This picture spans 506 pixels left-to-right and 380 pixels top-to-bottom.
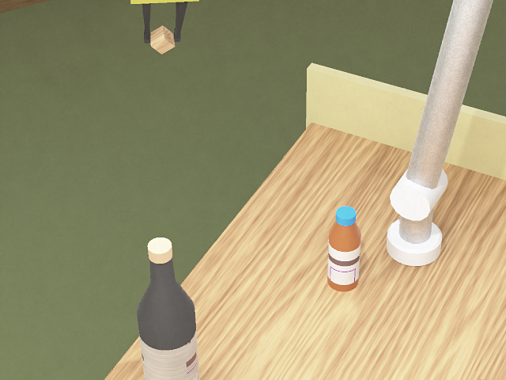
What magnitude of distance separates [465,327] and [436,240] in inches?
6.32

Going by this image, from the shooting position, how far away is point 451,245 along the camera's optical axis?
6.143 ft

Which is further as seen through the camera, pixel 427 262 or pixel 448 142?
pixel 427 262

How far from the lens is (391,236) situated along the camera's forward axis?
1.839 m

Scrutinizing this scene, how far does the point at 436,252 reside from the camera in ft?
6.015

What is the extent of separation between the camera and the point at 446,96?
63.96 inches

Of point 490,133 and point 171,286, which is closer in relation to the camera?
point 171,286

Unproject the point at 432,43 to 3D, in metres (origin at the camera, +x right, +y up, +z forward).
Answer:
(0.579, 0.474, 3.748)

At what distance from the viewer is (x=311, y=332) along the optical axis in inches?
68.17

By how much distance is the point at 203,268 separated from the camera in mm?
1840

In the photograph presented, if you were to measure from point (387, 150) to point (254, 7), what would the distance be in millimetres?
1963

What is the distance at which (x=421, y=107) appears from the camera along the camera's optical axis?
198.9 cm

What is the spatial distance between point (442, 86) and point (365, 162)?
43.5 centimetres

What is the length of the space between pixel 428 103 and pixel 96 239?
1576 mm

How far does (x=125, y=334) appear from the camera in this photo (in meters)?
2.799

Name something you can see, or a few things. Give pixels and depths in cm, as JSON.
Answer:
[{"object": "cube", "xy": [162, 39], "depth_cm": 185.5}]

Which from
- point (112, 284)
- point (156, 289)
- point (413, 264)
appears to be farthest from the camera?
point (112, 284)

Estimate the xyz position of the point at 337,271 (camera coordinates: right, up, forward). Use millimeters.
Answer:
(130, -124, 1770)
